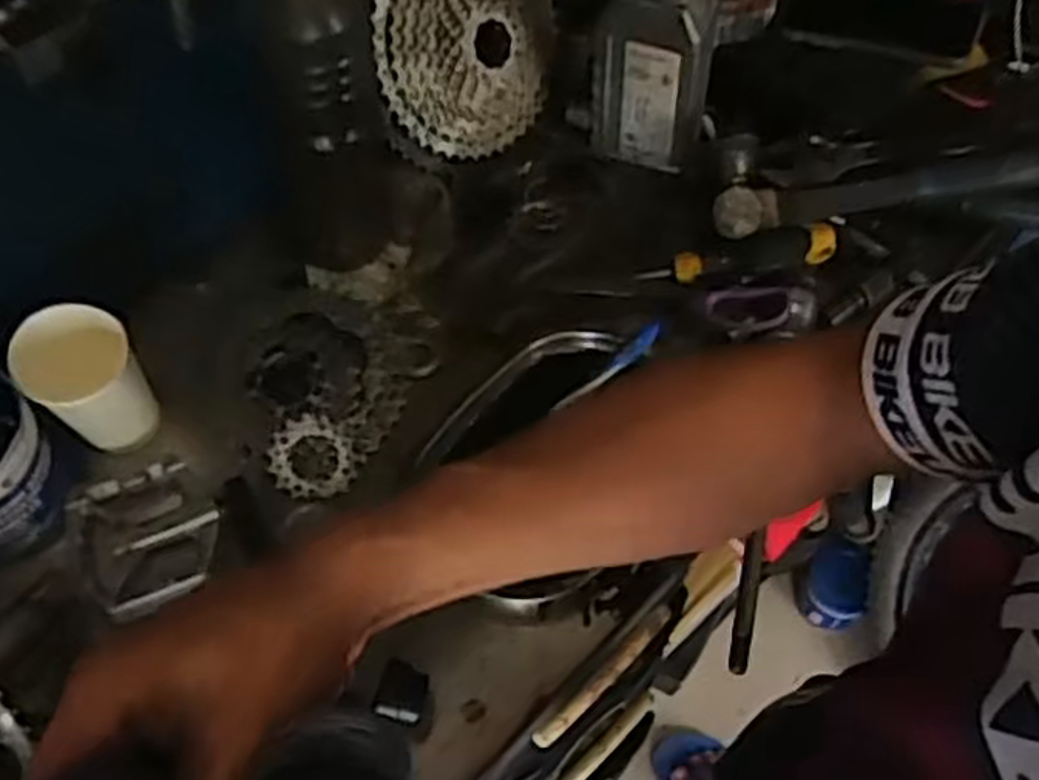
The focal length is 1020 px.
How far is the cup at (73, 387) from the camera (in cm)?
66.5
